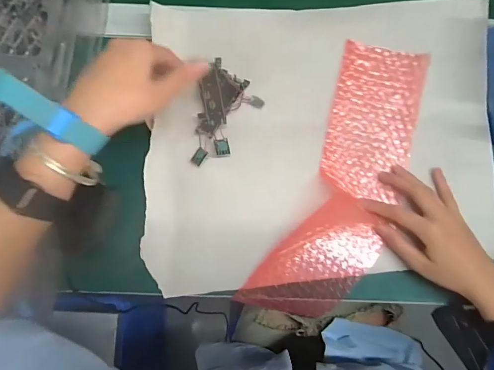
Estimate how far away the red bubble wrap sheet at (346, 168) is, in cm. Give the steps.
Edges: (404, 52), (290, 313)
Physical size: about 32.5 cm
Size in pixels = sqrt((404 - 290)^2 + (313 - 52)^2) = 285 px
Focal length: about 360 px
Distance from the camera = focal length * physical size / size in pixels = 360 * 32.5 / 285 = 41.1 cm
